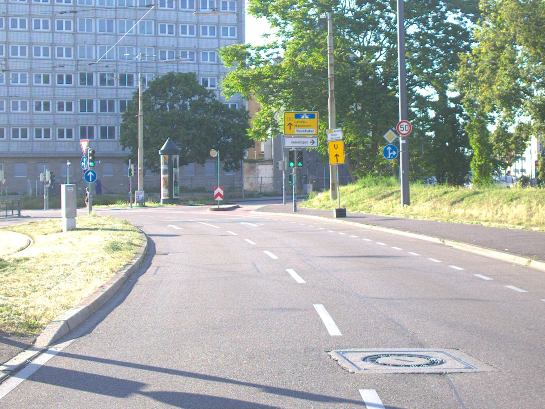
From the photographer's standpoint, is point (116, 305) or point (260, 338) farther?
point (116, 305)

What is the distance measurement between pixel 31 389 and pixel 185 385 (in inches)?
46.2

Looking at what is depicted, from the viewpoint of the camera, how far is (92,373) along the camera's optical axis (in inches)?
377

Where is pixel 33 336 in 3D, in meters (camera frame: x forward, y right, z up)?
(11.42, -2.35, -1.28)

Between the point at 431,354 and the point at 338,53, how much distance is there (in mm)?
65103

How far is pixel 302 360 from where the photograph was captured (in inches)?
401

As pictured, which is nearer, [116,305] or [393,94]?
[116,305]

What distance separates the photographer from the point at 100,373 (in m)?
9.63

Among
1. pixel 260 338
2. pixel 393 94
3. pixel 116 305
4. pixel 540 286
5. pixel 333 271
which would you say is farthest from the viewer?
pixel 393 94

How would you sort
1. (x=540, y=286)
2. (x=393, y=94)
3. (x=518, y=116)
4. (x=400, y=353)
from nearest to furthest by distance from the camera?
(x=400, y=353)
(x=540, y=286)
(x=518, y=116)
(x=393, y=94)

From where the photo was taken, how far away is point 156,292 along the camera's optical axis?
55.0 feet

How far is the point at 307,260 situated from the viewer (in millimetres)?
23463

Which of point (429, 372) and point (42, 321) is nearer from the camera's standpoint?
point (429, 372)

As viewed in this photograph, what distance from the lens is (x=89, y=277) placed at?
61.5ft

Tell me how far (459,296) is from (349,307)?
213 cm

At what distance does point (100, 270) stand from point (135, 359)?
979 centimetres

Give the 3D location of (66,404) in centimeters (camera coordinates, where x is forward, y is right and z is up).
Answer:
(820, -145, -140)

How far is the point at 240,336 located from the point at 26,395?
3.55 meters

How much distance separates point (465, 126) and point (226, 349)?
6647 cm

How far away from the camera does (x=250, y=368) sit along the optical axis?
981 cm

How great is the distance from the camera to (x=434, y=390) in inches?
349

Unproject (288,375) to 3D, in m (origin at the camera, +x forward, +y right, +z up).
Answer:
(9.44, 0.13, -1.37)

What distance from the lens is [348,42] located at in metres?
75.1
